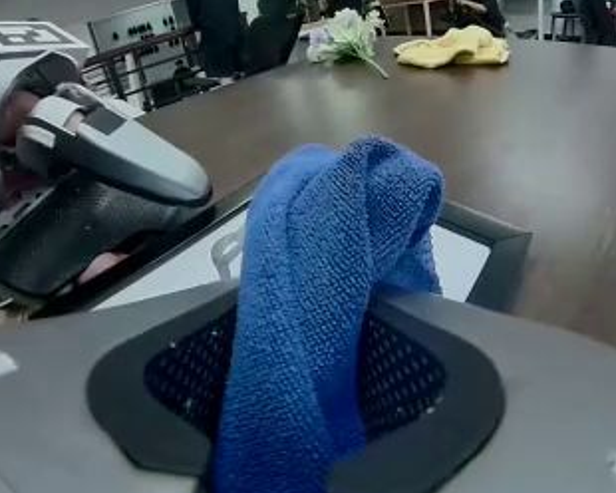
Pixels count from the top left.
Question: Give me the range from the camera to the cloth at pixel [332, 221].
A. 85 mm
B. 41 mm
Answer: A

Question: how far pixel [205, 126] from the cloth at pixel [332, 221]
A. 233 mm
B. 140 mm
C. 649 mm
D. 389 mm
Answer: D

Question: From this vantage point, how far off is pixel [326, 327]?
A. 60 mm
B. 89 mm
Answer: B

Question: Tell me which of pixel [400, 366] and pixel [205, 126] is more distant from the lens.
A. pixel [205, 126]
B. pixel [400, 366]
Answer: A

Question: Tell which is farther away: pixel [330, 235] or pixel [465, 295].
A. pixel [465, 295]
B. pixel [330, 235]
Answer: A

